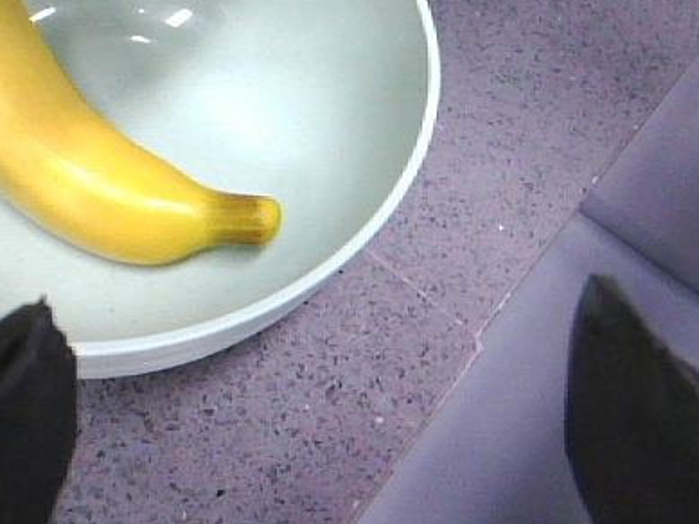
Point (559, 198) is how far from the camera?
The camera is 36.4 centimetres from point (559, 198).
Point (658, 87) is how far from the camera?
The camera is 40.4 centimetres from point (658, 87).
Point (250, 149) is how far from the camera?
The camera is 32.5 centimetres from point (250, 149).
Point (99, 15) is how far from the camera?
The camera is 33.3 centimetres from point (99, 15).
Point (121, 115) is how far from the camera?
The camera is 32.9 centimetres from point (121, 115).
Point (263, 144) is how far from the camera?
The camera is 32.4 centimetres from point (263, 144).
